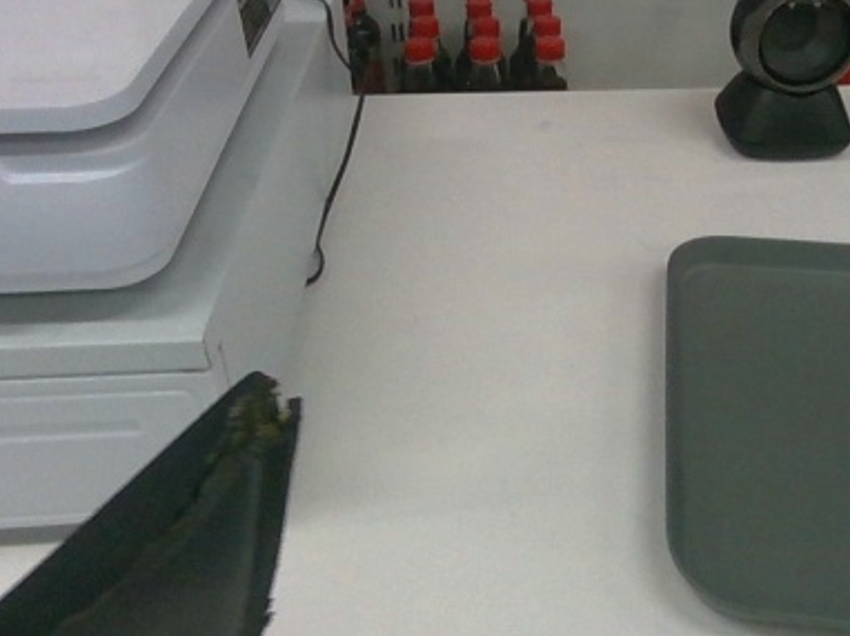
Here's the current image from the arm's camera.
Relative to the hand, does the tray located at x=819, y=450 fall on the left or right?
right
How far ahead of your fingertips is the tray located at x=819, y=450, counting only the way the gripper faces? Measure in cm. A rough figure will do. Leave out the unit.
21
